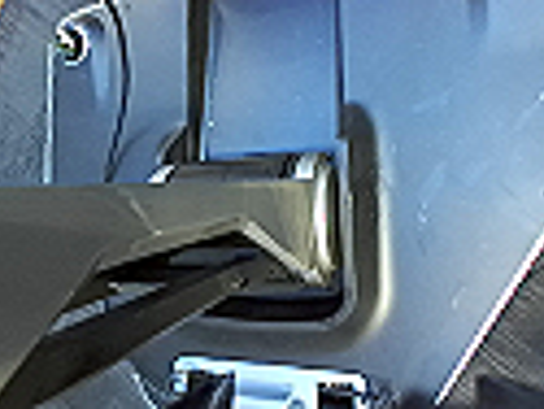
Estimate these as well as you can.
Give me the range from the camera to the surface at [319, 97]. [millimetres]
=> I'd say 404 mm.
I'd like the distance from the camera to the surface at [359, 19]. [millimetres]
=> It's roughly 375 mm from the lens.
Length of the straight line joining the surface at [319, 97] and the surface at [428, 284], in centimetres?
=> Best guess: 22.0 cm.
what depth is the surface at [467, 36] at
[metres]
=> Roughly 0.339 m from the viewpoint.
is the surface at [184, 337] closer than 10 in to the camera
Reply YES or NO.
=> NO
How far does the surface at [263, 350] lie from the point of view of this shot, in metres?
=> I'd say 0.424 m.
